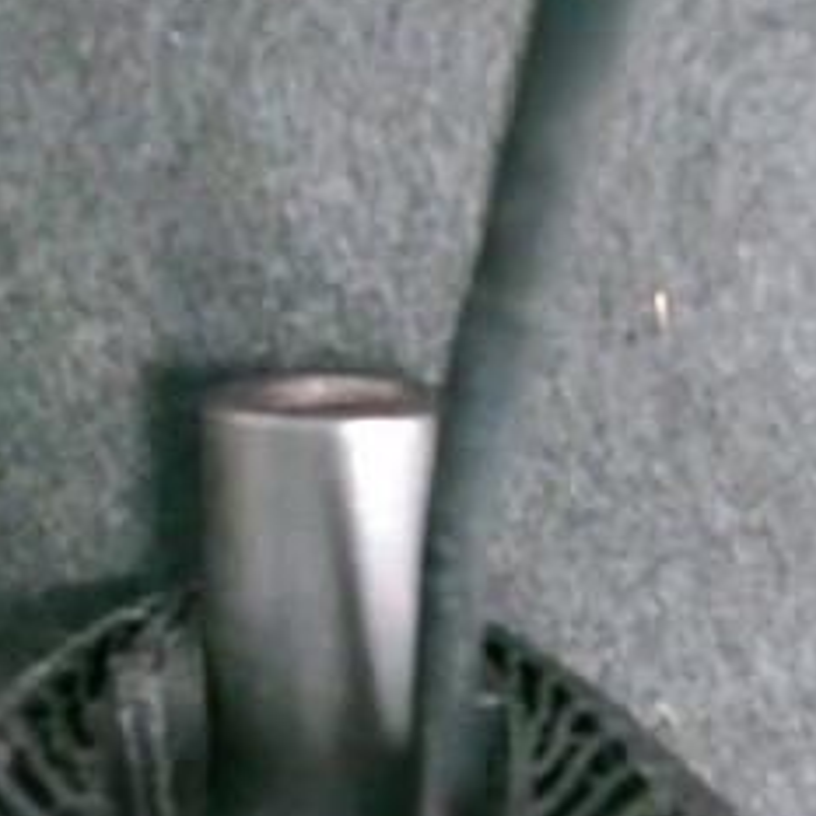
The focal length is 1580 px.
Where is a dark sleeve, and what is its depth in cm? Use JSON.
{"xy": [316, 513], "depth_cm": 12.0}
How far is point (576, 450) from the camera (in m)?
0.152
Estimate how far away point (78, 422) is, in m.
0.144
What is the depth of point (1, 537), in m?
0.145
